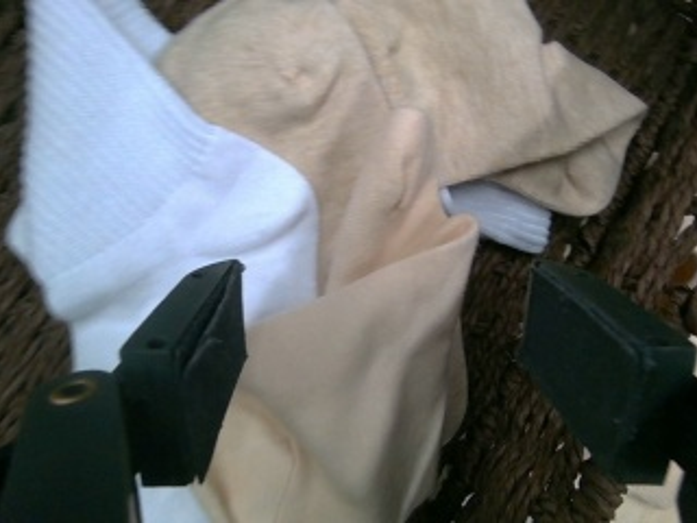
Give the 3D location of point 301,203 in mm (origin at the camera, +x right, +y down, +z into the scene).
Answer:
(-15, -19, 155)

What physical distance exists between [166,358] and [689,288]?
0.130 m

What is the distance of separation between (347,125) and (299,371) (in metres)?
0.081

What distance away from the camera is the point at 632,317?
76 millimetres

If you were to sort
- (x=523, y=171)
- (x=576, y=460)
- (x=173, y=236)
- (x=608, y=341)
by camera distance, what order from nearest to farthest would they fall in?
(x=608, y=341)
(x=576, y=460)
(x=173, y=236)
(x=523, y=171)

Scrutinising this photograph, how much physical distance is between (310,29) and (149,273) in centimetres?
9.2

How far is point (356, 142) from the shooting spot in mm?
158

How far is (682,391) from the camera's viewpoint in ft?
0.220

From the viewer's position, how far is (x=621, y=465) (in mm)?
71

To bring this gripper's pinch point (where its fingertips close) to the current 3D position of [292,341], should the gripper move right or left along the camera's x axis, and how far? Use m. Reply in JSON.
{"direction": "left", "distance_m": 0.023}

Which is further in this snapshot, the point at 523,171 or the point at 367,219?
the point at 523,171

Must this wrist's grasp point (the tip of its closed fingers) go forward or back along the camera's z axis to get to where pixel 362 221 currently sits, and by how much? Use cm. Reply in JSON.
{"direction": "forward", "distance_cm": 2.5}

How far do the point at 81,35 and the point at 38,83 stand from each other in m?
0.019

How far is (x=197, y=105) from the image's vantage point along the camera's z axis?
0.144 metres

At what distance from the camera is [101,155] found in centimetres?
13.8

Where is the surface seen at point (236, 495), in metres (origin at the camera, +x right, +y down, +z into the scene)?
(-0.033, 0.069, 0.138)

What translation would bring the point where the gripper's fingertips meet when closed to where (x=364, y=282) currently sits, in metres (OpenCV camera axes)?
(-0.003, -0.002, 0.019)

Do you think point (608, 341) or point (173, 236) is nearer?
point (608, 341)

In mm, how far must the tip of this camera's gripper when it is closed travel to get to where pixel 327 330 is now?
23

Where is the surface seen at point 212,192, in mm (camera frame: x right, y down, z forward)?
(-43, -22, 148)

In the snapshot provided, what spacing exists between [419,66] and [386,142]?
5.3 centimetres

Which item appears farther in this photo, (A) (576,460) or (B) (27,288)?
(B) (27,288)

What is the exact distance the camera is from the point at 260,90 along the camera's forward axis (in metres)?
0.145

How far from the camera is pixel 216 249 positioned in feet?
0.495

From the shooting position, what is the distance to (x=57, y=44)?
133 millimetres

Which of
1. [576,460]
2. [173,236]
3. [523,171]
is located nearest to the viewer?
[576,460]

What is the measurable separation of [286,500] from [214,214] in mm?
89
